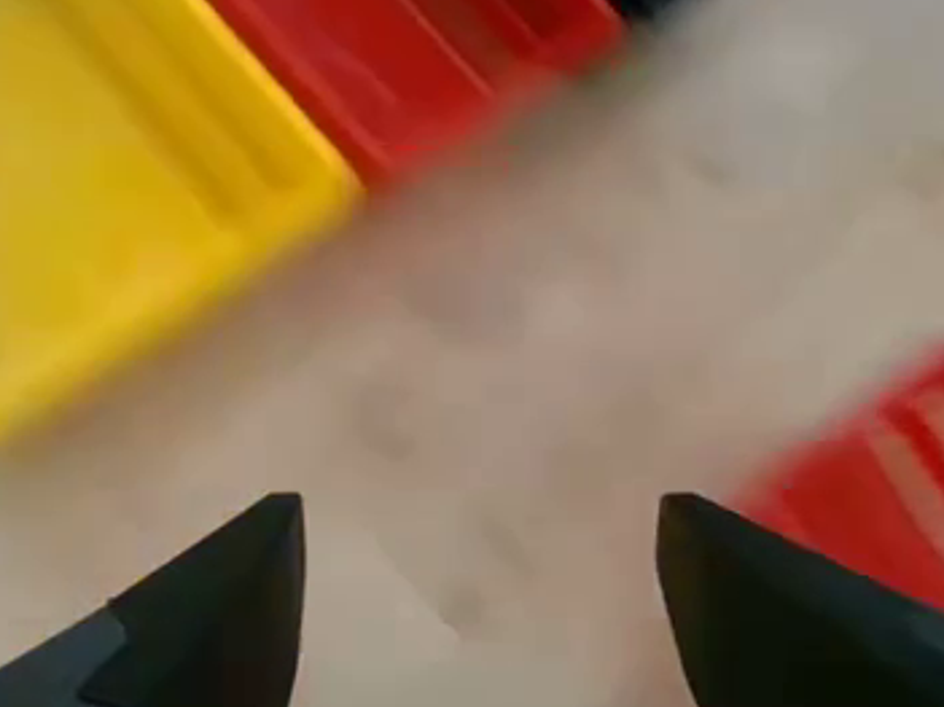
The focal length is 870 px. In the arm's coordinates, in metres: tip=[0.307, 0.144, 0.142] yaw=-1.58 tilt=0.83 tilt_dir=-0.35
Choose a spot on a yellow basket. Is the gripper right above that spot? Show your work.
Yellow basket: pixel (9, 138)
Where the gripper would land: (260, 659)
Offset right in the image ≈ -0.085 m
Offset up in the image ≈ 0.138 m
Image right, in the arm's axes = (cos(yaw), sin(yaw)) = (cos(-1.58), sin(-1.58)) = (-0.009, -1.000)
Image up, in the arm's axes = (-sin(yaw), cos(yaw)) = (1.000, -0.009)
Move = offset right × image right + offset up × image up = -0.085 × (-0.009, -1.000) + 0.138 × (1.000, -0.009) = (0.139, 0.084) m
New position = tip + move = (0.307, 0.144) + (0.139, 0.084) = (0.446, 0.228) m
Length of the move = √(0.139² + 0.084²) = 0.162 m
Lined up (within 0.02 m)? 0.162 ≥ 0.02, so no
